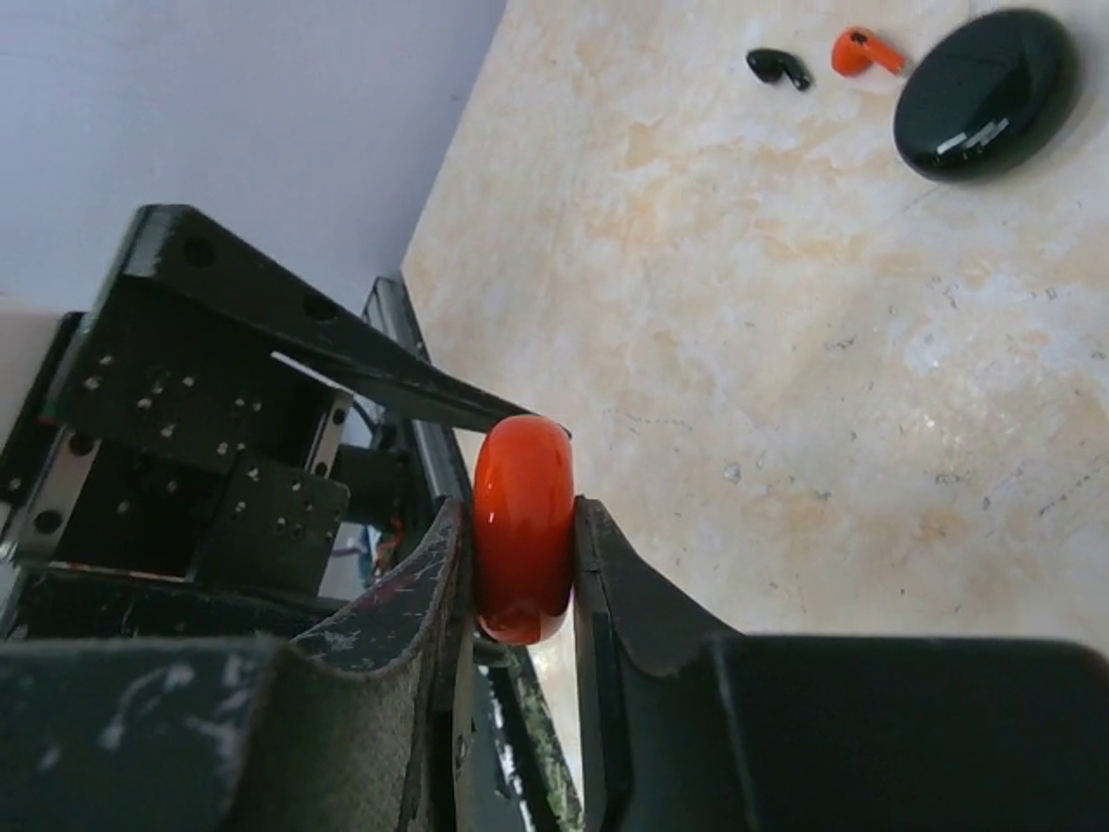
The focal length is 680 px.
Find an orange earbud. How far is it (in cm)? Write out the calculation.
Position in the image: (856, 51)
Endpoints: (832, 52), (898, 52)
Size in pixels = 898 - 832 = 66 px
Physical size ≈ 2.4 cm
Depth = focal length * physical size / size in pixels = 680 * 2.4 / 66 = 24.7 cm
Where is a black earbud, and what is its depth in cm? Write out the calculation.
Position in the image: (768, 65)
Endpoints: (748, 61), (807, 73)
Size in pixels = sqrt((807 - 748)^2 + (73 - 61)^2) = 60 px
Physical size ≈ 2.6 cm
Depth = focal length * physical size / size in pixels = 680 * 2.6 / 60 = 29.5 cm
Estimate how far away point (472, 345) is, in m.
0.516
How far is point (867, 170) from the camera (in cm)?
24.5
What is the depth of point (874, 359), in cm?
22.8
